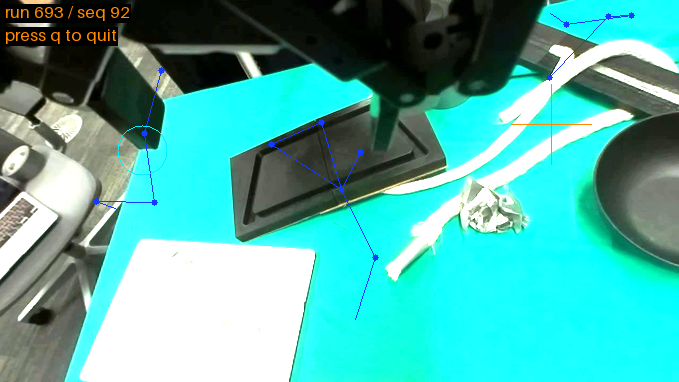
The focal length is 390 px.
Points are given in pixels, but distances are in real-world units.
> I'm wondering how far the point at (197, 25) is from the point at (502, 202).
roughly 42.7 cm
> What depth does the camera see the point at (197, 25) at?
Its depth is about 8.8 cm.
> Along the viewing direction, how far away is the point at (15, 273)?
113.8 cm.
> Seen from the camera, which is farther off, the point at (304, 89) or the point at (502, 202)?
The point at (304, 89) is the farther one.
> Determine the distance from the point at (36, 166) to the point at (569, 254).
Estimated: 154.7 cm.
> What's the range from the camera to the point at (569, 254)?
The depth is 42.8 cm.
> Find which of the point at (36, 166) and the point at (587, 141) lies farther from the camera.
The point at (36, 166) is further.
